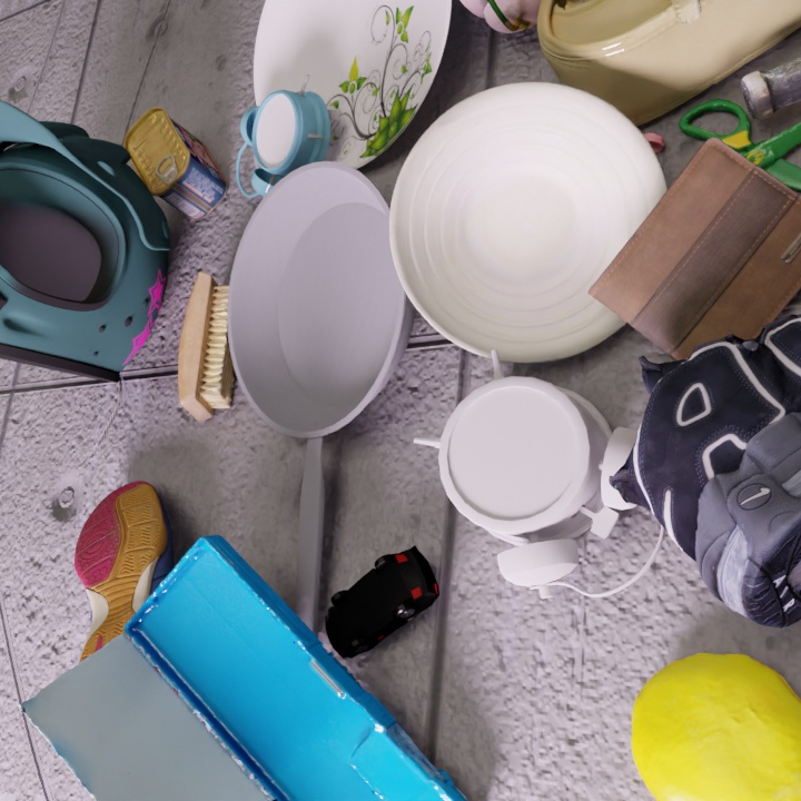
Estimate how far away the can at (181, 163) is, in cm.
93.1
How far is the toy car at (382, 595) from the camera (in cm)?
68.1
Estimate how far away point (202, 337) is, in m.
0.822
